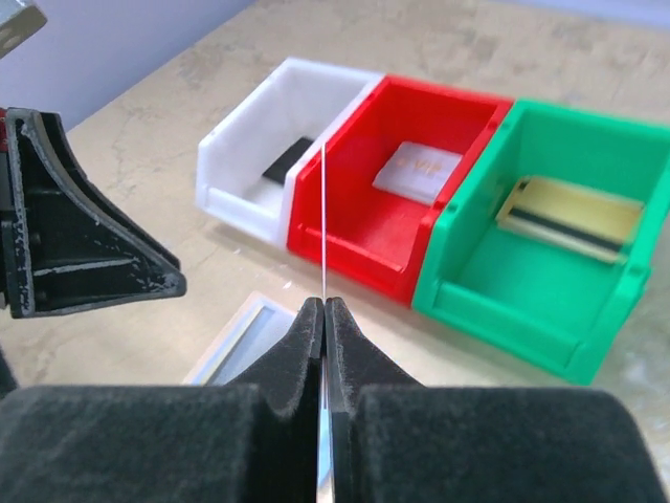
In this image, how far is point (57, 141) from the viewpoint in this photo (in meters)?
0.252

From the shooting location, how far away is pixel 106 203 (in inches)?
10.78

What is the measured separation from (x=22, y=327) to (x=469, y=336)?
0.427 m

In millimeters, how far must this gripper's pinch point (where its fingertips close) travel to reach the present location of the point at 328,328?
36

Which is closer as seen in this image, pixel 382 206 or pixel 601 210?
pixel 601 210

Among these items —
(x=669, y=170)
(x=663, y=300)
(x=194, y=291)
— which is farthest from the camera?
(x=194, y=291)

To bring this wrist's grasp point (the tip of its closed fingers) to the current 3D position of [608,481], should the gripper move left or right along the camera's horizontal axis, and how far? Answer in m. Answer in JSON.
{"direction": "right", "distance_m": 0.022}

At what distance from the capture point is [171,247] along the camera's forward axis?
0.463 metres

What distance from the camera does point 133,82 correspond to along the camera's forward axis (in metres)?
0.731

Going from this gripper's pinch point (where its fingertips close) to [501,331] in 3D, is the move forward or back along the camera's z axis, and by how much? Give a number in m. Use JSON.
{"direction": "forward", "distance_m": 0.143}

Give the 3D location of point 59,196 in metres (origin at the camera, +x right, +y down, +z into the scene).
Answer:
(-0.140, -0.028, 0.227)

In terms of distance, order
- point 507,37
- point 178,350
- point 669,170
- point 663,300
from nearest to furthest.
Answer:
point 669,170 < point 663,300 < point 178,350 < point 507,37

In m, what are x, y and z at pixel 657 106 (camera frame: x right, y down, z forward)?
(0.301, -0.135, 0.425)

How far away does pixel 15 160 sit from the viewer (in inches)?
8.23

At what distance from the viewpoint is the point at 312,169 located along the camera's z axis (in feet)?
1.195

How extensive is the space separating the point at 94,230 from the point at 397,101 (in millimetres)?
288

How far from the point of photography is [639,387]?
0.946ft

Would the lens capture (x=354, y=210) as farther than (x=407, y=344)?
Yes

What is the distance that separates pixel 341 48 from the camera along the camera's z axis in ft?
2.013

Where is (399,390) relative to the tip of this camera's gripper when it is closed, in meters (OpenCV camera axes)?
(0.008, -0.007, -0.115)

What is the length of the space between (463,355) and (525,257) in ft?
0.318

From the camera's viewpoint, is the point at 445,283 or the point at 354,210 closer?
the point at 445,283

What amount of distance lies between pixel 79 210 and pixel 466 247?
26.0 centimetres

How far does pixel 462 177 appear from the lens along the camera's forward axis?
0.324 meters

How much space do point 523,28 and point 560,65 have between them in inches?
3.44

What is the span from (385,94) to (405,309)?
0.193m

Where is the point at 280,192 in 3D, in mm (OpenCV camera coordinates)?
(-57, -61, 472)
